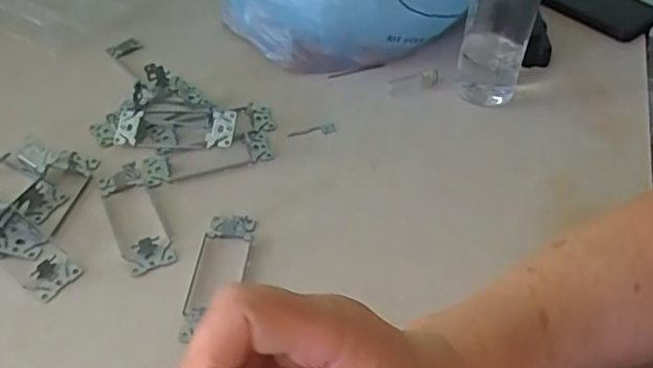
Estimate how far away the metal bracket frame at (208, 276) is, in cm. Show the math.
Edges: (223, 215), (186, 343)
Real size ~ 9.4 cm
Size in the image = sqrt((223 - 186)**2 + (343 - 215)**2) = 133 px
Focal length ~ 590 px
Distance from the camera = focal length * real size / size in the image = 590 * 9.4 / 133 = 41.7 cm
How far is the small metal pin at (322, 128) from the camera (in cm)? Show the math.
Edges: (288, 137), (335, 125)
Real size ~ 4.3 cm
Size in the image = sqrt((335 - 288)**2 + (137 - 125)**2) = 49 px
Distance from the camera = focal length * real size / size in the image = 590 * 4.3 / 49 = 51.8 cm
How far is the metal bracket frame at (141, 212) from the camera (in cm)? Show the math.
Edges: (116, 171), (155, 268)
Real size ~ 7.9 cm
Size in the image = sqrt((155 - 116)**2 + (268 - 171)**2) = 105 px
Distance from the camera = focal length * real size / size in the image = 590 * 7.9 / 105 = 44.4 cm
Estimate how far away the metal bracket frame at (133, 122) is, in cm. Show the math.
Edges: (116, 127), (235, 129)
Real size ~ 10.2 cm
Size in the image = sqrt((235 - 116)**2 + (129 - 127)**2) = 119 px
Distance from the camera = focal length * real size / size in the image = 590 * 10.2 / 119 = 50.6 cm
